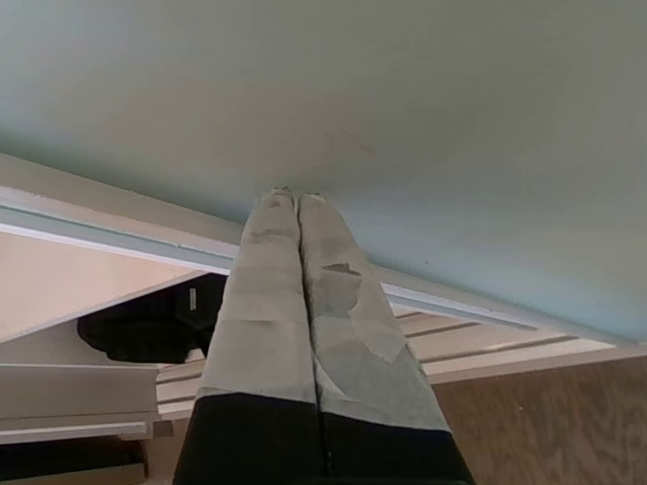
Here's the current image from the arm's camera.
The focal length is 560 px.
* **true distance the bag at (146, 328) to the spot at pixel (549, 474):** 700 mm.
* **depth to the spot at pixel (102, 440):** 1203 mm.
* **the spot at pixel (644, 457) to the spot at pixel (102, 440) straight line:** 1016 mm.
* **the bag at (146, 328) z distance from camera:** 1031 mm.
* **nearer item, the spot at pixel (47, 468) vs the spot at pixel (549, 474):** The spot at pixel (549, 474).
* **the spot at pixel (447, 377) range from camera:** 876 mm.
